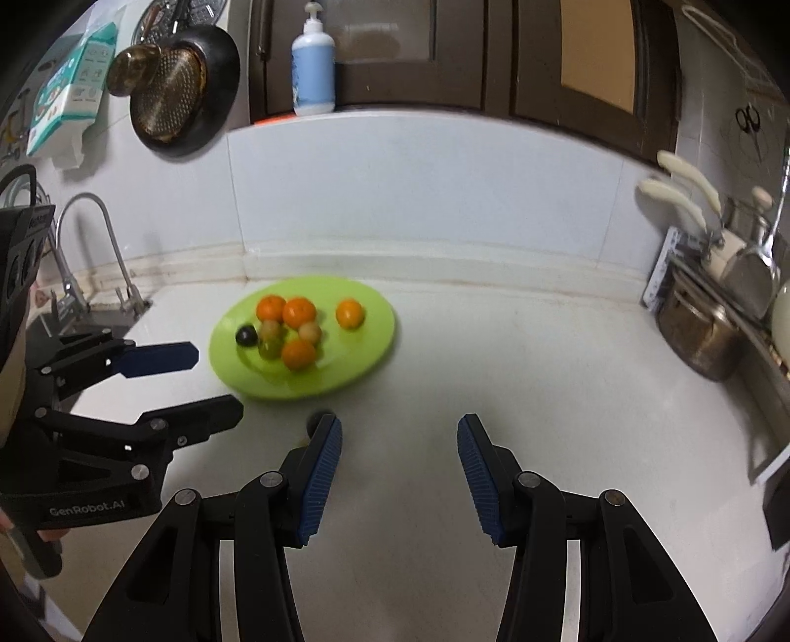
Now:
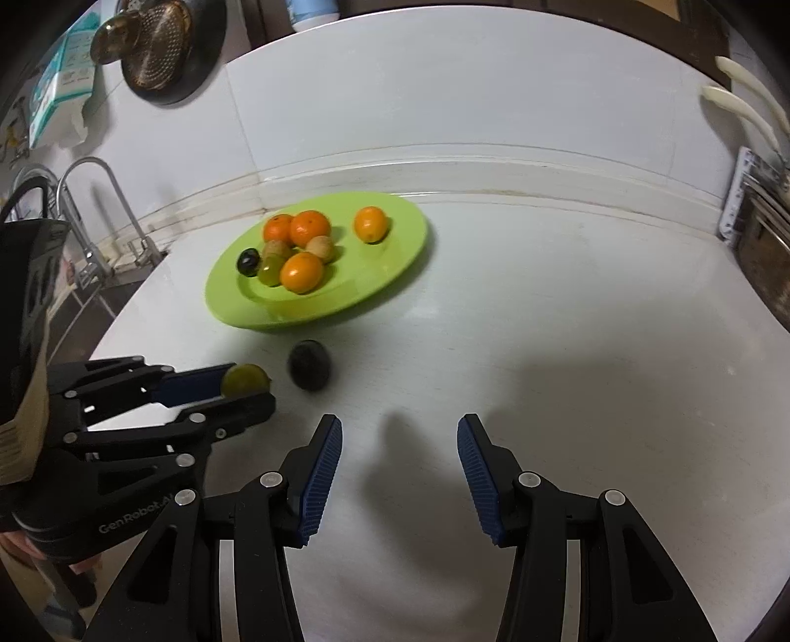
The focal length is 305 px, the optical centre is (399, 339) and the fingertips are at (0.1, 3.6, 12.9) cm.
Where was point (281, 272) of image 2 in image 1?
[281, 353]
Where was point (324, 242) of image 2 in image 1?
[313, 328]
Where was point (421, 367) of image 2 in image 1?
[393, 433]
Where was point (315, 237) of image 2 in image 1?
[306, 323]
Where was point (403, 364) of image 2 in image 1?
[379, 432]
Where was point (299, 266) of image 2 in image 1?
[295, 349]
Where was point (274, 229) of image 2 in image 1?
[267, 308]
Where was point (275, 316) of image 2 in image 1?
[270, 387]
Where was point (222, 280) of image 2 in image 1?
[223, 349]
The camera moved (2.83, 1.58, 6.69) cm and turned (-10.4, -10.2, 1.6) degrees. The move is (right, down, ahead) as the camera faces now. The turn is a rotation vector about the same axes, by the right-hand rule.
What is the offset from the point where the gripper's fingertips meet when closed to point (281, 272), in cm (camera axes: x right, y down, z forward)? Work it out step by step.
Match in image 1: (281, 353)
Lens distortion: small
Without the rotation = (281, 353) rotated by (10.4, 10.2, -1.6) degrees = (339, 300)
Parallax in x = 339 - 281 = 58 px
Pixels from centre = 339 - 399 = -60 px
Depth = (focal length * move right - pixels from centre * move ahead) / parallax = (305 * 2.83 - (-60) * 6.69) / 58 = (863.15 - (-401.4)) / 58 = 1264.55 / 58 = 21.8 cm
Right of the camera ~ -9.0 cm
Down from the camera ~ -5.1 cm
Offset = (right, down, depth) - fingertips = (-9.0, -5.1, 21.8) - (0.1, 3.6, 12.9) = (-9.1, -8.7, 8.9) cm
Would closing now pinch that exact spot? no
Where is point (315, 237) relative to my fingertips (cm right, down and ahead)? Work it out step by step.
Match in image 1: (306, 323)
Lens distortion: small
Without the rotation = (306, 323) rotated by (10.4, 10.2, -1.6) degrees = (360, 270)
Parallax in x = 360 - 315 = 45 px
Pixels from centre = 360 - 399 = -39 px
Depth = (focal length * move right - pixels from centre * move ahead) / parallax = (305 * 2.83 - (-39) * 6.69) / 45 = (863.15 - (-260.91)) / 45 = 1124.06 / 45 = 25.0 cm
Right of the camera ~ -7.3 cm
Down from the camera ~ -8.9 cm
Offset = (right, down, depth) - fingertips = (-7.3, -8.9, 25.0) - (0.1, 3.6, 12.9) = (-7.4, -12.5, 12.1) cm
Would closing now pinch that exact spot? no
